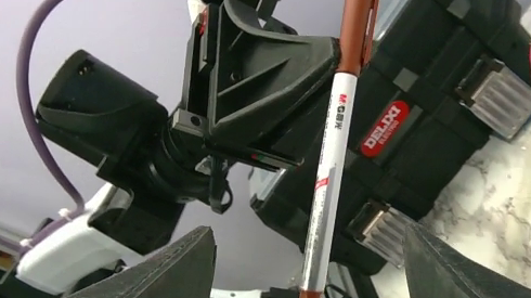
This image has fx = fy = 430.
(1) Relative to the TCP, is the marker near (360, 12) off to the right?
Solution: Yep.
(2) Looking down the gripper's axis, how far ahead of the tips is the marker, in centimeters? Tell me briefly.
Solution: Looks like 8.9 cm.
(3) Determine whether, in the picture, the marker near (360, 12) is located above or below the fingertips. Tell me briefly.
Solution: In the picture, the marker near (360, 12) is above the fingertips.
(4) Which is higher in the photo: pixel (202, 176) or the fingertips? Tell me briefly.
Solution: In the photo, pixel (202, 176) appears higher than the fingertips.
